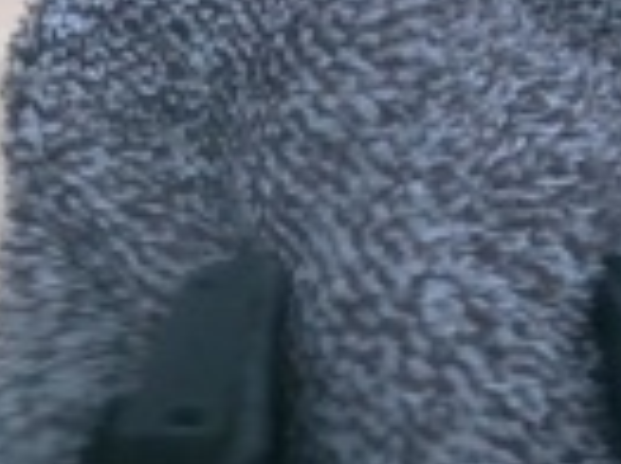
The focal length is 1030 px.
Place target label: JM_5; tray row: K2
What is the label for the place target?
The place target label is JM_5.
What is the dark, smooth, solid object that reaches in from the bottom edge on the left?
It looks like one of the gripper's fingers.
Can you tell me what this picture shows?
A blurry close-up shows a fuzzy, blue-grey textured fabric filling most of the view, with a dark gripper finger at the bottom left and part of another dark shape at the right edge.
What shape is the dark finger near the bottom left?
Long and blocky, narrowing towards the tip
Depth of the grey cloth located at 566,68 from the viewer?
119 millimetres
